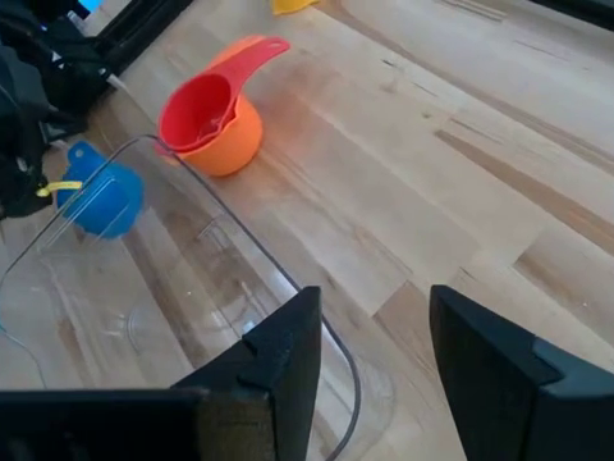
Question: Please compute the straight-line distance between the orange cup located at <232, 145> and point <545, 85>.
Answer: Somewhere around 25.6 cm.

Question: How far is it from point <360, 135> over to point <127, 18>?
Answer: Around 40.8 cm.

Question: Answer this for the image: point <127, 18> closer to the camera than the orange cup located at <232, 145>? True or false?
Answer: False.

